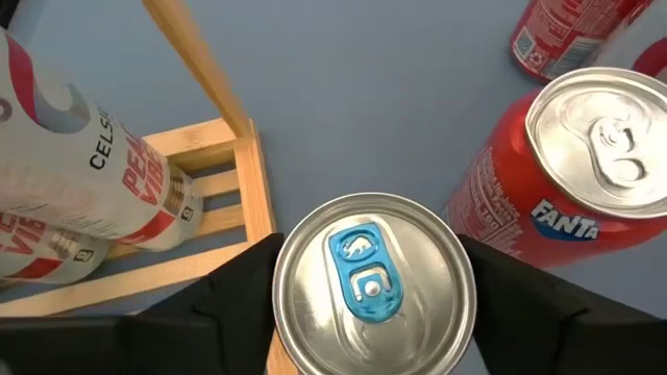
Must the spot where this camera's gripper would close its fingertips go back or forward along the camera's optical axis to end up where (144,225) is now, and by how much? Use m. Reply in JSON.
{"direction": "forward", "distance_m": 0.074}

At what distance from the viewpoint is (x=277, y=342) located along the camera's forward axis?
0.208m

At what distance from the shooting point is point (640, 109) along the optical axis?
0.380ft

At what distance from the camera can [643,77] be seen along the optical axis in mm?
118

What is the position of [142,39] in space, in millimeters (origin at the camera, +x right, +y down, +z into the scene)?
(-188, -146, 323)

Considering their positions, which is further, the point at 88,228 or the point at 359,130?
the point at 359,130

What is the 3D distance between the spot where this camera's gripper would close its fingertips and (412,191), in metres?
0.150

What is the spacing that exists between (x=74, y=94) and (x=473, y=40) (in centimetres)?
29.5

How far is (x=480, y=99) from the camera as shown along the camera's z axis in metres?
0.275

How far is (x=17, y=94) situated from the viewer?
10.6 centimetres

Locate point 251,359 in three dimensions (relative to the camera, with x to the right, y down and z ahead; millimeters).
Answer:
(-19, 38, 76)

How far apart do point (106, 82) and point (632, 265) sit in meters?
0.443

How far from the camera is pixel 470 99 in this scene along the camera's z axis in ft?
0.904

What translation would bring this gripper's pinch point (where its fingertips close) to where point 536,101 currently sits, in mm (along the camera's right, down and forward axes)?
(61, -51, 10)

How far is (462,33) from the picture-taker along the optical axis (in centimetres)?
30.1

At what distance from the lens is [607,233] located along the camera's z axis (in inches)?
4.35

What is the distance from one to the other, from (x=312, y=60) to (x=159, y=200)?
0.184 m

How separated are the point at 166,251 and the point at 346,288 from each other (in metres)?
0.191

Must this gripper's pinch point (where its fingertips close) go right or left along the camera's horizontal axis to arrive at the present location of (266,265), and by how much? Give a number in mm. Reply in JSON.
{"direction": "left", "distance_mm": 27}

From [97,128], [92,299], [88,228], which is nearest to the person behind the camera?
[97,128]

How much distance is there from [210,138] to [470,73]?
0.711ft

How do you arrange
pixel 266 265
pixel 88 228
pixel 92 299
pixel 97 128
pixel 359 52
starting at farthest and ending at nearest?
pixel 359 52 → pixel 92 299 → pixel 88 228 → pixel 97 128 → pixel 266 265

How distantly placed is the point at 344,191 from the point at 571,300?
7.73 inches

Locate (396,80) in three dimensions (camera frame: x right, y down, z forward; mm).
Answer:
(51, -94, 288)

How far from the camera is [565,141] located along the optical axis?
11.4cm

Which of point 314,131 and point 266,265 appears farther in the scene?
point 314,131

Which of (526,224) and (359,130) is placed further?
(359,130)
